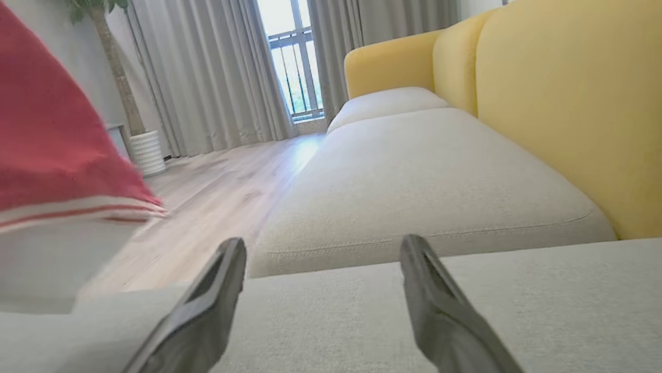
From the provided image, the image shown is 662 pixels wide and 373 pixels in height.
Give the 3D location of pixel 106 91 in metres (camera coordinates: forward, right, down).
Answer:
(3.239, -1.909, -0.806)

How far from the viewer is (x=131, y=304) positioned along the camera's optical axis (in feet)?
1.409

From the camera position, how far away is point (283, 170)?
8.458 ft

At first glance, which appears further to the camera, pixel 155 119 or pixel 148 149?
pixel 155 119

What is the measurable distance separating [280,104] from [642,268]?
3586 mm

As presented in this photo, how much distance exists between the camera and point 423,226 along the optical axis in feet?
1.853

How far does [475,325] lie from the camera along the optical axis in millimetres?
73

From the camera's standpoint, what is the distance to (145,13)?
11.958 ft

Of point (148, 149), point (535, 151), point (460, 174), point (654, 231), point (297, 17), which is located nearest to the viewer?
point (654, 231)

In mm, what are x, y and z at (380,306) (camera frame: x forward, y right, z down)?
(332, 44, 106)

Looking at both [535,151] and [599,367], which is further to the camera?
[535,151]

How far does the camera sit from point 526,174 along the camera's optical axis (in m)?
0.663

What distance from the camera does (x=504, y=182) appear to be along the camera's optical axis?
24.89 inches

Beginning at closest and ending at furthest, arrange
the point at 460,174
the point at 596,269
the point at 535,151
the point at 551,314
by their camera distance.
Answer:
the point at 551,314
the point at 596,269
the point at 460,174
the point at 535,151

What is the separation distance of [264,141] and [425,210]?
3.400m

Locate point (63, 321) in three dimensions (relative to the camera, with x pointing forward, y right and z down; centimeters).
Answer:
(41.7, -31.0, 15.5)

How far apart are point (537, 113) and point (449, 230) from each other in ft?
1.559

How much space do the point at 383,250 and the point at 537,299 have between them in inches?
10.55

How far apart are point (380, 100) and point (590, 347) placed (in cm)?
199.1

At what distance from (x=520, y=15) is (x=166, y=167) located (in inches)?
125.26

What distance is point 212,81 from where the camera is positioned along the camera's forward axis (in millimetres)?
3759

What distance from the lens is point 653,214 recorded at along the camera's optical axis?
50.2 cm
